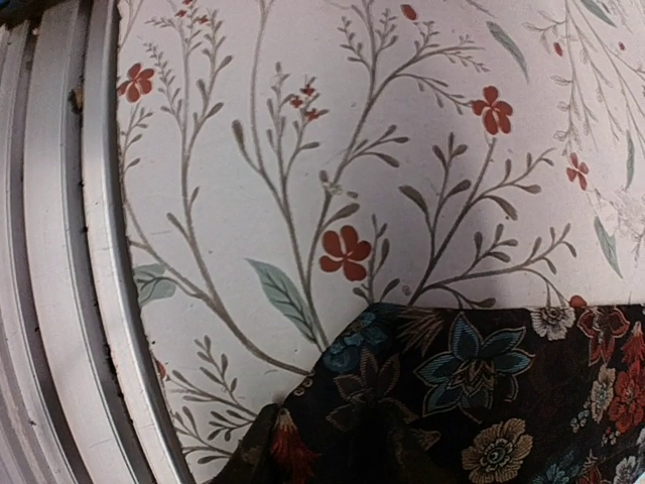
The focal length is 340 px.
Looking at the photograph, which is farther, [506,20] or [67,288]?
[506,20]

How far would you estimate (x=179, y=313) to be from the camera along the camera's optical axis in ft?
0.310

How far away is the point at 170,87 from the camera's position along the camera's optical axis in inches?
3.93

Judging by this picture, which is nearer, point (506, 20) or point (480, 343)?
point (480, 343)

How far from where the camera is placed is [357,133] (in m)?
0.104

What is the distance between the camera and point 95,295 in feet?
0.302

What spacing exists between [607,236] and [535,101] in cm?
6.5

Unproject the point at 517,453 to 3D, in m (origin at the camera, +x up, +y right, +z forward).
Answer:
(-0.070, 0.064, 0.085)

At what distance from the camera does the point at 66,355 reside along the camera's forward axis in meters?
0.088

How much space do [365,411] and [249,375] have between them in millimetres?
35

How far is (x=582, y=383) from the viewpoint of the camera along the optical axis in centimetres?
9.2

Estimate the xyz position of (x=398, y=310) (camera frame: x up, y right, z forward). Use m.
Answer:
(-0.021, 0.022, 0.099)

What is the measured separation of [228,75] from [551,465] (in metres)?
0.175

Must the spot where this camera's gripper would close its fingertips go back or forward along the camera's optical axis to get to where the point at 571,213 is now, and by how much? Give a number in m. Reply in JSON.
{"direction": "forward", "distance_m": 0.018}

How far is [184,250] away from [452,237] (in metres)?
0.082

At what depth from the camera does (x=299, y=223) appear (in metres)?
0.100

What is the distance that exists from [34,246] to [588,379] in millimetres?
203

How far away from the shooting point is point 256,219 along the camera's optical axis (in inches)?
3.90

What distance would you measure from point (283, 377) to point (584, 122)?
0.159 m

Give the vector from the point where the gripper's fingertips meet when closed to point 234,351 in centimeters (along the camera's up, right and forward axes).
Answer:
(2.0, -2.8, 0.2)

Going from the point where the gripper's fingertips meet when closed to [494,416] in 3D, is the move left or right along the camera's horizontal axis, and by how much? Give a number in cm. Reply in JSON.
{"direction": "right", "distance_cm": 5.2}

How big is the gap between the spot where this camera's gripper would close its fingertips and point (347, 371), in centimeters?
1.7

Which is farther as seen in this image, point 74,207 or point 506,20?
point 506,20

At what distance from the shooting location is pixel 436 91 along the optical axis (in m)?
0.109

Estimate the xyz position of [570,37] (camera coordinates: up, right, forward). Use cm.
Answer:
(10.2, 12.5, 12.1)
